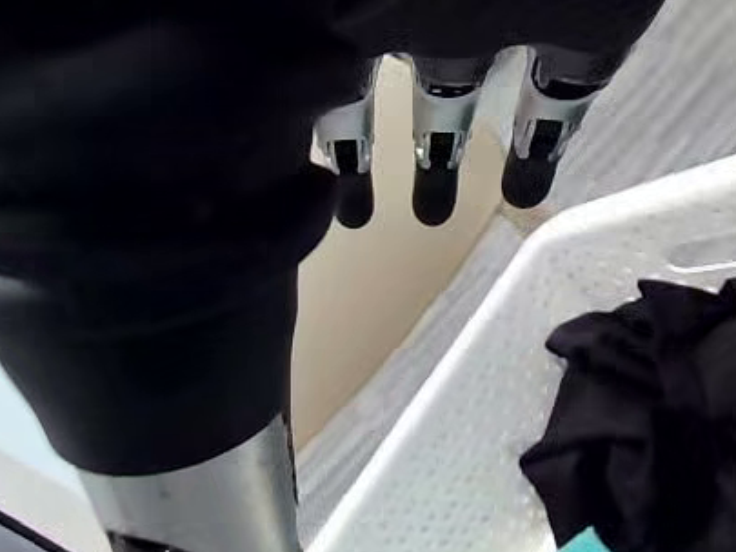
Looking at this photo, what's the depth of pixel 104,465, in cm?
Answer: It's about 6 cm away.
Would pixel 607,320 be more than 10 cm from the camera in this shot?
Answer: yes
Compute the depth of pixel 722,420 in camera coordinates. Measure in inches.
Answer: I'd say 8 in.
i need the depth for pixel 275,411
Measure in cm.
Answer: Roughly 7 cm.
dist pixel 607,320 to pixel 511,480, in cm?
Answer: My estimate is 11 cm.
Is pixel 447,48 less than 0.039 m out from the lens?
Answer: no
